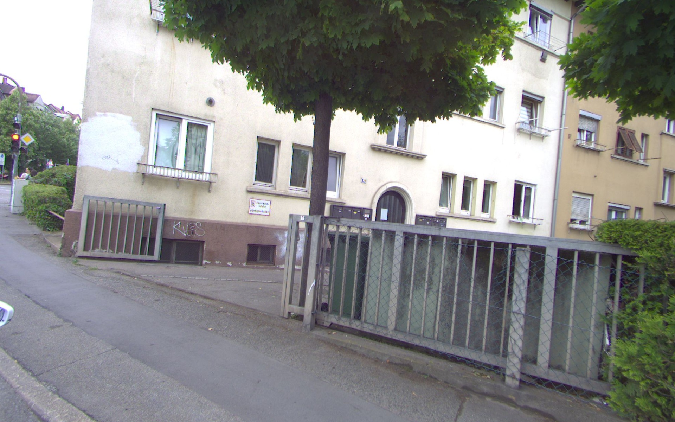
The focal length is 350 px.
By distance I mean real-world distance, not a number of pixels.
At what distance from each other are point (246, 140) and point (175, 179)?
5.62ft

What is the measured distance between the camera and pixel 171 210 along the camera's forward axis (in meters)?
7.24

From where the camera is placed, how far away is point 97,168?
6655mm

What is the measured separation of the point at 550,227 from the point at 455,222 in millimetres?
4408

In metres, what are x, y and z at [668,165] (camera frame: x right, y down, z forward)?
(14.06, -2.24, 14.82)

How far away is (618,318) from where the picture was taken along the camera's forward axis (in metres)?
2.60

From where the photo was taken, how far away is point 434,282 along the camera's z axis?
340 cm

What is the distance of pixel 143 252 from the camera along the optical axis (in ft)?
23.5

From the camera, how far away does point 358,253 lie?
3.96m

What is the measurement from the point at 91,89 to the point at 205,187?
2.65 metres

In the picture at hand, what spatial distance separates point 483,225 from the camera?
434 inches

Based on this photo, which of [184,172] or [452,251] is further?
[184,172]

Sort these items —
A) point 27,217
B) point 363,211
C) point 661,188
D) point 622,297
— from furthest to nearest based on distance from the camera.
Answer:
point 661,188 > point 27,217 > point 363,211 > point 622,297

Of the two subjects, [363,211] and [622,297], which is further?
[363,211]

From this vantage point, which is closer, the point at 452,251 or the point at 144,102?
the point at 452,251

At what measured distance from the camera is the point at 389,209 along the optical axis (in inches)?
385

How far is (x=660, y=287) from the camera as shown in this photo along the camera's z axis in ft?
8.18

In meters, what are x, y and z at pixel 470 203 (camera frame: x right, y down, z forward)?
(4.13, -0.52, 10.90)

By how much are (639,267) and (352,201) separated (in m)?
6.69

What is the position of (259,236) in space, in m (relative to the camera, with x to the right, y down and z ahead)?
(-1.82, 0.34, 7.95)

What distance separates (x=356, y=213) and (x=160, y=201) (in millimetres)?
4506

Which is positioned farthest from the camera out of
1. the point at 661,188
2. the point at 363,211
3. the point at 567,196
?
the point at 661,188

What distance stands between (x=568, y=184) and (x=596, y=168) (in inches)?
66.0
